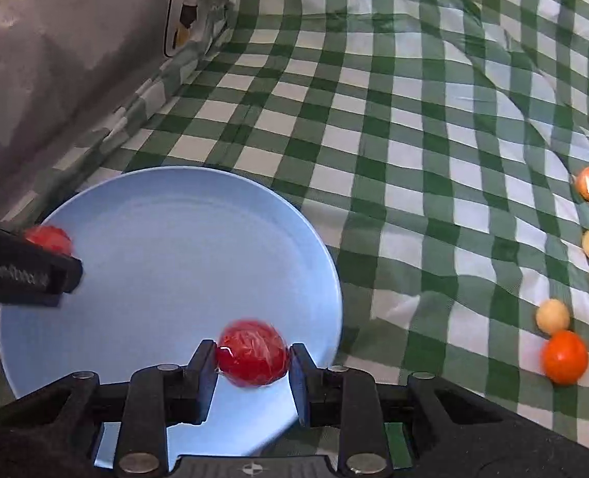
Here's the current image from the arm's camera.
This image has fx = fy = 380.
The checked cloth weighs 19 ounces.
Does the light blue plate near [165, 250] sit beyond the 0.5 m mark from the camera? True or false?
false
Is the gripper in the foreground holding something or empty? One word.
Holding
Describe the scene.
A black gripper holds a small, round red object over a light blue plate on a green and white checked cloth. Another black gripper part and a bit of something red are at the left edge. A few small round orange and yellowish objects lie on the cloth at the right.
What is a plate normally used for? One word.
Serving
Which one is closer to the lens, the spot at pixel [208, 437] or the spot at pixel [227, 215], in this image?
The spot at pixel [208, 437] is in front.
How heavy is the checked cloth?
19 ounces
